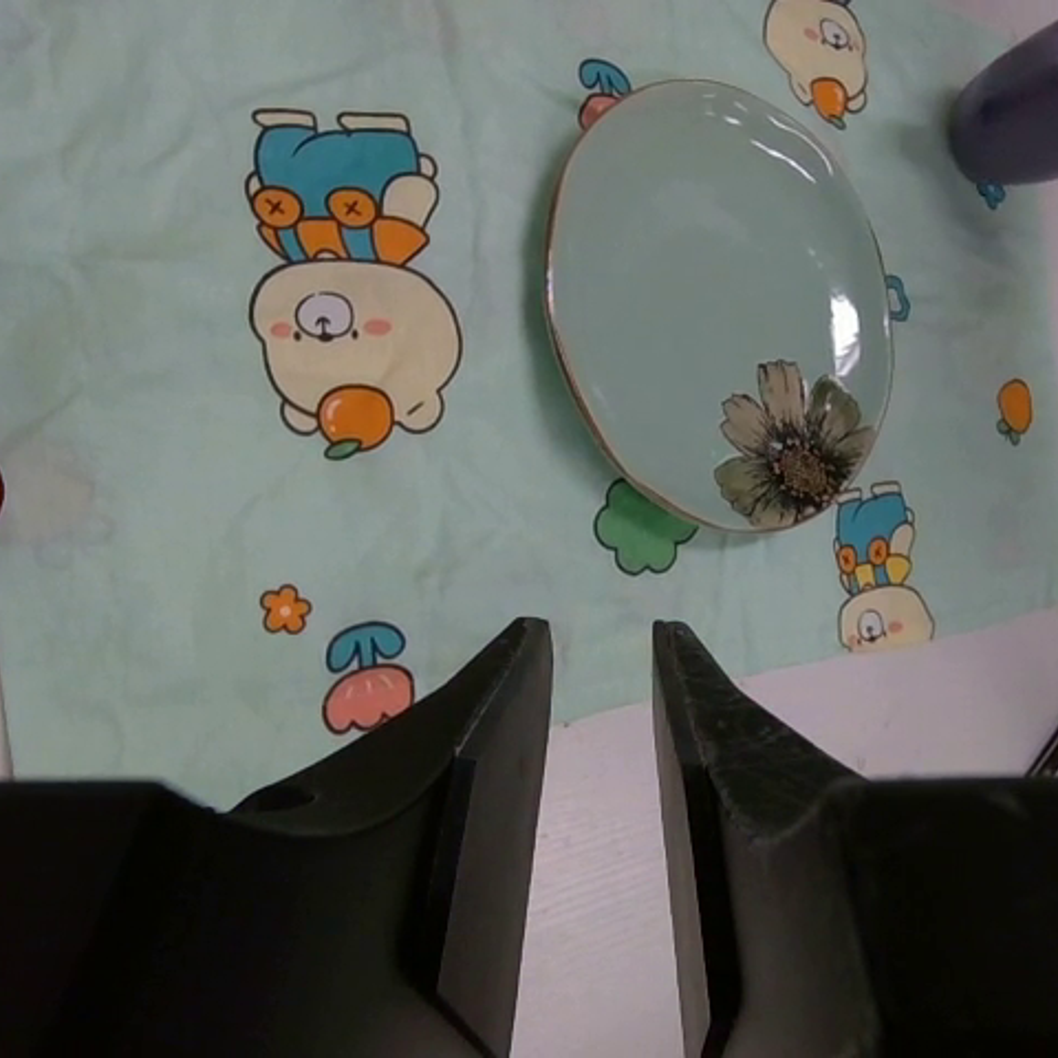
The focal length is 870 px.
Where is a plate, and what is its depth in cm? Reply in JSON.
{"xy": [719, 287], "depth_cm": 38.9}
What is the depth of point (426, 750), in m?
0.088
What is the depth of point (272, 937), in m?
0.048
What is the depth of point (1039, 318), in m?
0.545
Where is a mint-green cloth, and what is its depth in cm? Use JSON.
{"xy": [166, 508], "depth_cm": 26.5}
